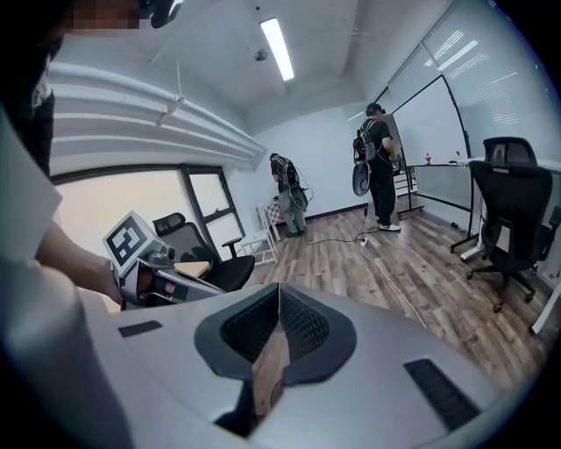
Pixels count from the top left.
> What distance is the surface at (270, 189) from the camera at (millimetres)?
3363
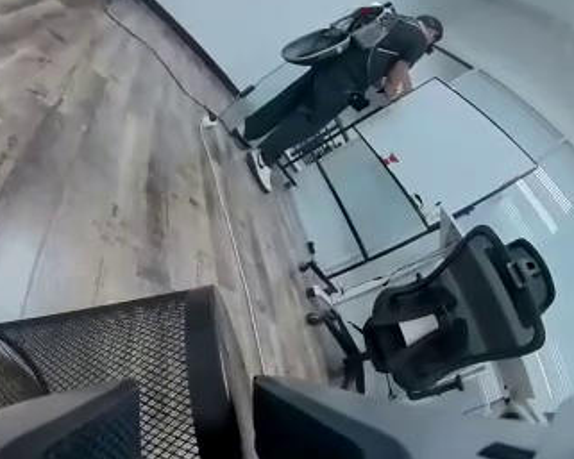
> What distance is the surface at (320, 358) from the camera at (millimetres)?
1349
